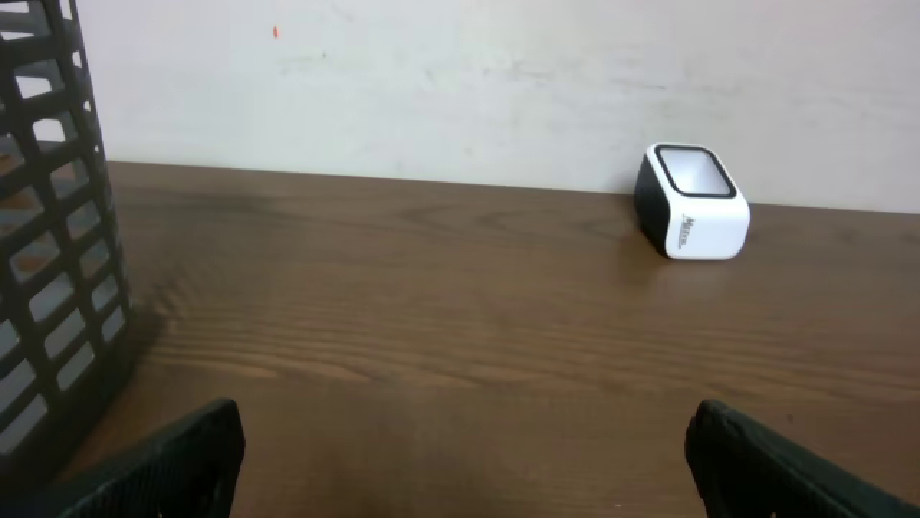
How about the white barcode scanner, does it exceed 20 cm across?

No.

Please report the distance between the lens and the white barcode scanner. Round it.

46 cm.

